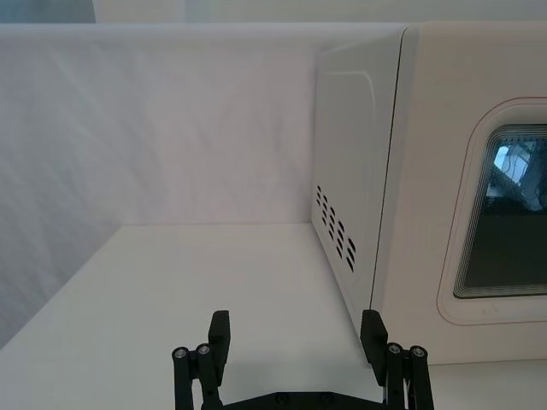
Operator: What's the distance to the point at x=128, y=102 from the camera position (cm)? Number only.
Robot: 46.1
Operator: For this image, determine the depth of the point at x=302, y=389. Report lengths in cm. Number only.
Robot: 25.6
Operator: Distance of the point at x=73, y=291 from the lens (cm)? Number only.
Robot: 36.5
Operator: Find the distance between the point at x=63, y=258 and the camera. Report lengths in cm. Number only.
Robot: 53.6
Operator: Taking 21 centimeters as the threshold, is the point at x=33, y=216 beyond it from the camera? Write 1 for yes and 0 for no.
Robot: 1
